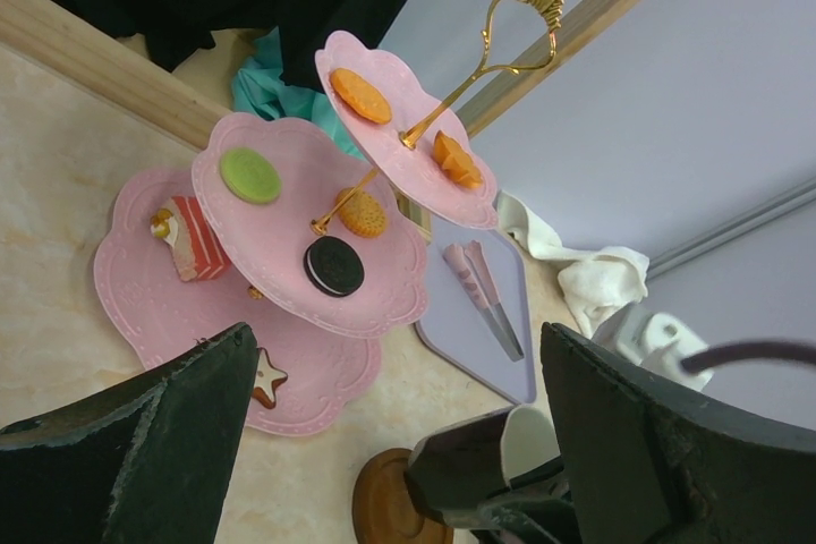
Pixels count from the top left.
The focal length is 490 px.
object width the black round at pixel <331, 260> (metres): 0.044
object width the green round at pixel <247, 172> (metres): 0.045
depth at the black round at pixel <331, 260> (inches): 13.6
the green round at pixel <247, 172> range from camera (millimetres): 341
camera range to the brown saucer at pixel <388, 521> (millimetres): 401
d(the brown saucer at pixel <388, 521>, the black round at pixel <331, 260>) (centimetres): 22.4
